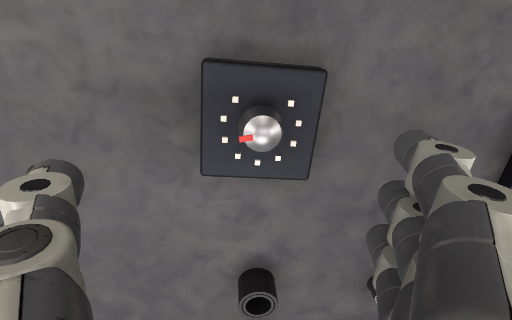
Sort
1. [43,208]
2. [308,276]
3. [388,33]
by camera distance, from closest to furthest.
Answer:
[43,208]
[388,33]
[308,276]

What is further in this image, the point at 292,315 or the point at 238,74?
the point at 292,315

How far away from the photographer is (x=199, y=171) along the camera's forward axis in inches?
14.33

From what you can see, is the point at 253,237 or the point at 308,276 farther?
the point at 308,276

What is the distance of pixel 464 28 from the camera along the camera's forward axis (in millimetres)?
314

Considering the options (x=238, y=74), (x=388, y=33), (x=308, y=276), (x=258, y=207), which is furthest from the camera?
(x=308, y=276)

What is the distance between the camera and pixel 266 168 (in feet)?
1.099

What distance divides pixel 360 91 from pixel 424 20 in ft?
0.310

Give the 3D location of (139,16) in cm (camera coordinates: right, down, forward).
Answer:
(-11.6, -14.3, 28.8)

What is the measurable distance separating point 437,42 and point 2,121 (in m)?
0.489

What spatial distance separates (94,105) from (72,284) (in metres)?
0.287

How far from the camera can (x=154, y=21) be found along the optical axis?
0.290 metres

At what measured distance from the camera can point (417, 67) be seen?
0.328 m

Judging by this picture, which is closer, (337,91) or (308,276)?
(337,91)

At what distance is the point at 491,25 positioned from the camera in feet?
1.033

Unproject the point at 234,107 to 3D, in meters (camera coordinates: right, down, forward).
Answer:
(-0.023, -0.055, 0.302)

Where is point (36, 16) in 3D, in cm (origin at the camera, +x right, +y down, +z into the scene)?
(-21.4, -14.0, 28.1)

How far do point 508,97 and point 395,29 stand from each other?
17.5 centimetres

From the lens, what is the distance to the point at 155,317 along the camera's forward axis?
0.468 meters

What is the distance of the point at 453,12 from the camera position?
1.006 ft

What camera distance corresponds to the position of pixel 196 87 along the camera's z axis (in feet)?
1.051

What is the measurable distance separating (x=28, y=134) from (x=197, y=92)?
7.85 inches

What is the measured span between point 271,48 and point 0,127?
1.031 feet
